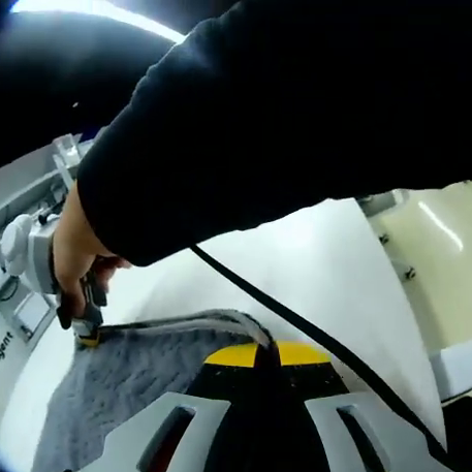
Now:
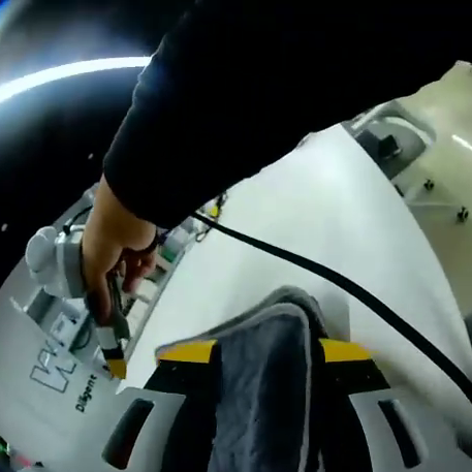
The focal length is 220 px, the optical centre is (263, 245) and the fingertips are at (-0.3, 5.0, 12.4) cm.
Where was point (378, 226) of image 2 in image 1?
[346, 263]
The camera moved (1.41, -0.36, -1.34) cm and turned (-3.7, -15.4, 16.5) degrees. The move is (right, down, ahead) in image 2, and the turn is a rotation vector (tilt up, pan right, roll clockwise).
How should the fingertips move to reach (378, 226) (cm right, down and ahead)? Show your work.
In image 1: (346, 263)
Lens distortion: too large to triangulate
Depth: about 15.6 cm
Right of the camera: about 9.1 cm
Down from the camera: about -1.4 cm
From the fingertips = (right, down, depth) - fingertips = (9.1, -1.4, 15.6) - (-0.3, 5.0, 12.4) = (9.4, -6.4, 3.2) cm
Would closing now pinch that exact spot? no
